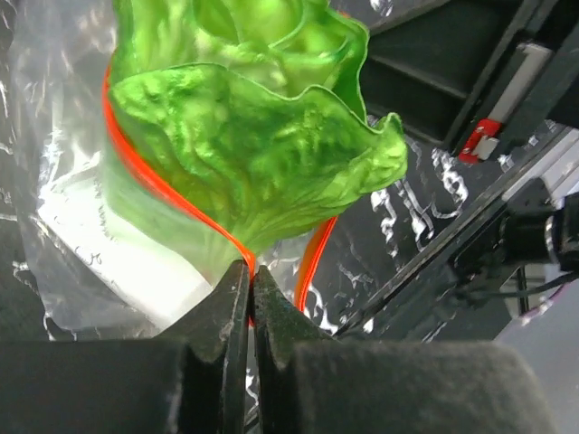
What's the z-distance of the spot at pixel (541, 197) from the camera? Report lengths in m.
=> about 0.534 m
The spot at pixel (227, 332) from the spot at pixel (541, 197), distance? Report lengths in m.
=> about 0.569 m
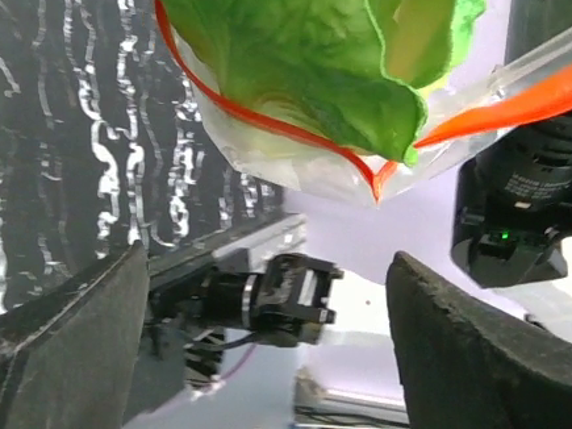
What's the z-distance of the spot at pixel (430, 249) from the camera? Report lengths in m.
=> about 0.809 m
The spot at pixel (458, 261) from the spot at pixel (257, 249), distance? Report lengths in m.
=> about 0.412 m
